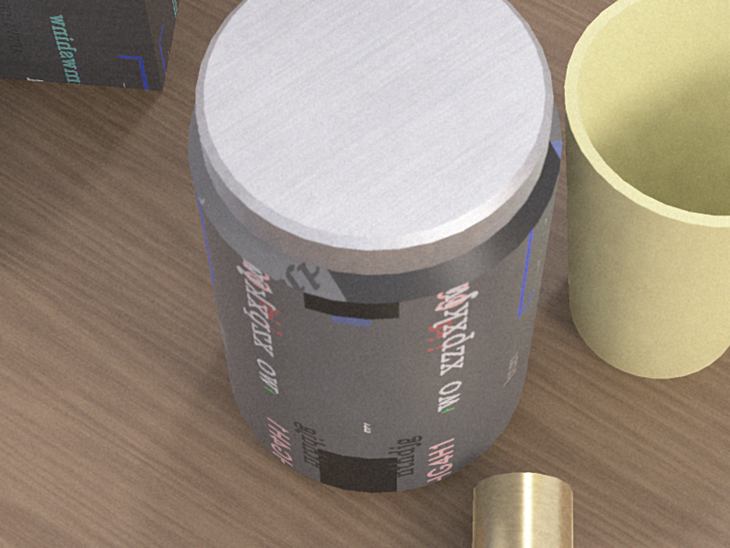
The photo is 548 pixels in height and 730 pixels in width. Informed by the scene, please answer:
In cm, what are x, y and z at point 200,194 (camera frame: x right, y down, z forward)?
(-3.7, -1.8, 39.6)

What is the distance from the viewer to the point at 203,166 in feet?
1.300

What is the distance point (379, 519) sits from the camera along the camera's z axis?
0.486 m

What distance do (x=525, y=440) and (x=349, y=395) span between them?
87 mm

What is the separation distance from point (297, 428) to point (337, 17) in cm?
11.7

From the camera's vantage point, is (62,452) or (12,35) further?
(12,35)

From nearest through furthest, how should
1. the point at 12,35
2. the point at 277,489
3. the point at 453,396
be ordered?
the point at 453,396 → the point at 277,489 → the point at 12,35

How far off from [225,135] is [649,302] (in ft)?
0.442

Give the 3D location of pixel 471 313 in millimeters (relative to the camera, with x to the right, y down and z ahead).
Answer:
(24, 9, 400)

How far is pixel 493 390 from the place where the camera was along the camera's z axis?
45.3 cm

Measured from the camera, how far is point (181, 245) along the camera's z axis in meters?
0.528

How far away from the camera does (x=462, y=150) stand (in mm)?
377

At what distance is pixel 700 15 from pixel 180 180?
6.86 inches

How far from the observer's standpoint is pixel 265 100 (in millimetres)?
384

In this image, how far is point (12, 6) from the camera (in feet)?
1.713

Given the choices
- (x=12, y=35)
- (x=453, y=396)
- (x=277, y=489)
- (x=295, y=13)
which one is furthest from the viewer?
(x=12, y=35)

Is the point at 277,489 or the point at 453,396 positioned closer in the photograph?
the point at 453,396

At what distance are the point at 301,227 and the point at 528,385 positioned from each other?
0.154 meters

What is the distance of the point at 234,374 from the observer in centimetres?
46.9

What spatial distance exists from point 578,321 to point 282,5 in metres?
0.155

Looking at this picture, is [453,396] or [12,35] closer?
[453,396]

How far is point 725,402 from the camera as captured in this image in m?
0.501

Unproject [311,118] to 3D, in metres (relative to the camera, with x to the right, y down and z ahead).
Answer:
(-0.012, -0.034, 0.382)
